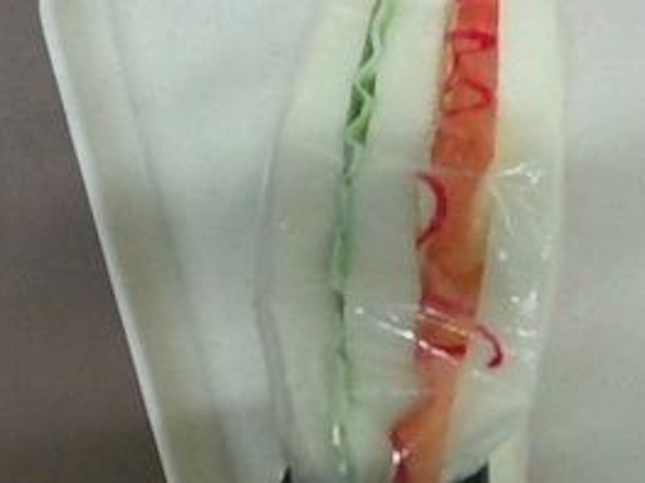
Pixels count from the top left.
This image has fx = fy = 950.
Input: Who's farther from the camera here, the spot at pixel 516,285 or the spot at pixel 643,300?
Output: the spot at pixel 643,300
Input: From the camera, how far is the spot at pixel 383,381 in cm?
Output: 13.2 centimeters
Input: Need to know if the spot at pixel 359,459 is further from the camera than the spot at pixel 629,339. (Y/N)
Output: N
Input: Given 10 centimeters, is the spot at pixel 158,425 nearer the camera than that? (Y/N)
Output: N
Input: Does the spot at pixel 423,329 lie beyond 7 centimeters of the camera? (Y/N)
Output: Y
